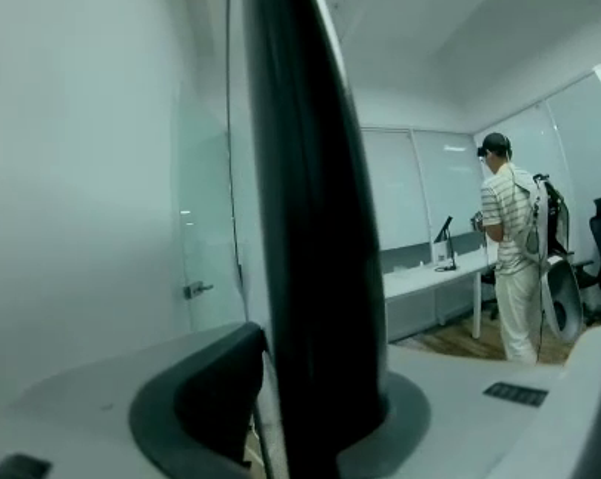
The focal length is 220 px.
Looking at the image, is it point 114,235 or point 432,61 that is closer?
point 114,235

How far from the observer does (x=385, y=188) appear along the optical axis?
2.232 metres

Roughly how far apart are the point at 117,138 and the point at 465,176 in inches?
133.83

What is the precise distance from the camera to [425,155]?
233.5cm

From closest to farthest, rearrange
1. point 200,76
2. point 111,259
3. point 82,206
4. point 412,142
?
1. point 82,206
2. point 111,259
3. point 200,76
4. point 412,142

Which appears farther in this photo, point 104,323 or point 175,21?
point 175,21

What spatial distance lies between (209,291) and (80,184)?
992 millimetres

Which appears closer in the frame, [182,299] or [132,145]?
[132,145]

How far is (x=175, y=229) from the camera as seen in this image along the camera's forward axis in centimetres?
110.6

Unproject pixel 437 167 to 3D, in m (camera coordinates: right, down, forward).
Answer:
(1.643, -0.809, 2.374)

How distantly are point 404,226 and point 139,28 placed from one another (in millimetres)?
2619

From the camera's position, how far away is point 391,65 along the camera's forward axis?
2.231 metres

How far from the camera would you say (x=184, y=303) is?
3.615 feet

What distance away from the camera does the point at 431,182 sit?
2.352 m

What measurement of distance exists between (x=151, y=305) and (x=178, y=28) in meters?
1.847

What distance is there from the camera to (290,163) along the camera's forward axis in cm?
6.2

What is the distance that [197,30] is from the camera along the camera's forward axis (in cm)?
145.8

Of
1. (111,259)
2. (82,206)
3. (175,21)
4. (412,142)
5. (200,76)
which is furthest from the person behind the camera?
(412,142)

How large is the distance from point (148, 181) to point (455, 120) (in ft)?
11.383

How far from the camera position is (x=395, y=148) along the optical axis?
88.68 inches

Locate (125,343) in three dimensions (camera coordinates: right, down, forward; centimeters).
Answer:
(-54.1, 35.0, 56.0)

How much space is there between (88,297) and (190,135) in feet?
4.071

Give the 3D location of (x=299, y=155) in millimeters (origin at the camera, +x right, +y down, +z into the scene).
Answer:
(0, -24, 62)
